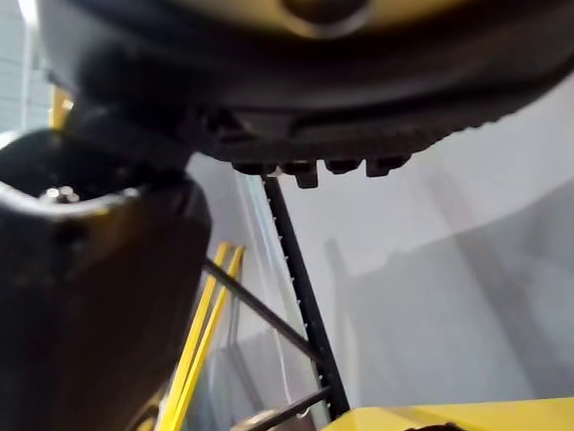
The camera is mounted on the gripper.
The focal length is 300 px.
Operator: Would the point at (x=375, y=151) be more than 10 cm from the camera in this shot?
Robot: no
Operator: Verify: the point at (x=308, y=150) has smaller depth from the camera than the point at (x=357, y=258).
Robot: yes
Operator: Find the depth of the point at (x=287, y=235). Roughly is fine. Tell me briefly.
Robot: Maybe 91 cm.
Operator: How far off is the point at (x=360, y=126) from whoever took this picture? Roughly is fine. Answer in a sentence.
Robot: It's about 6 cm away.
